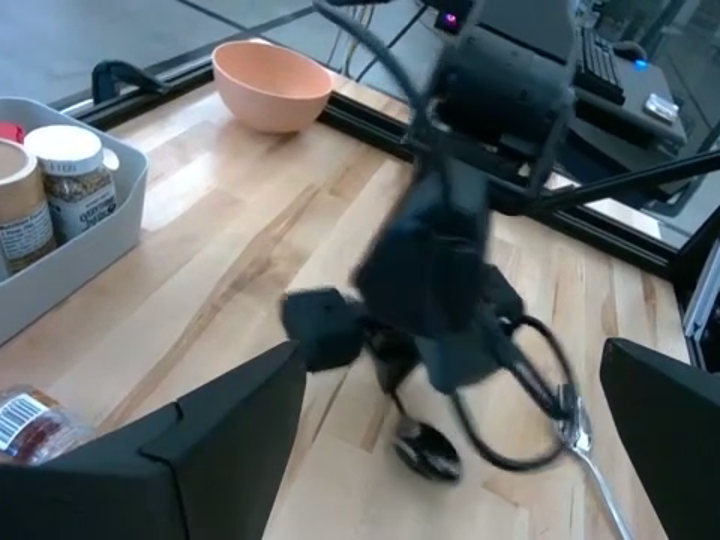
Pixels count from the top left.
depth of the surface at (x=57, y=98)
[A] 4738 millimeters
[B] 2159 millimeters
B
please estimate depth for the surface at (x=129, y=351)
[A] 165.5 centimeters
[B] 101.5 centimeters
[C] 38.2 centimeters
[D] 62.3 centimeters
C
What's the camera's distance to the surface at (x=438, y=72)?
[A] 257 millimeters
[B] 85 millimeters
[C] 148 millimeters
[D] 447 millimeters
A
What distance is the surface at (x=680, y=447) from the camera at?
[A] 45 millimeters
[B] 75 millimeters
B
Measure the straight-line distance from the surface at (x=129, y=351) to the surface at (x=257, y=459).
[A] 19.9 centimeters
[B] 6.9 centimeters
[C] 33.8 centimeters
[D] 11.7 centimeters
C
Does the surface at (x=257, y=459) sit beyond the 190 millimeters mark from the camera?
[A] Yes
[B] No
B
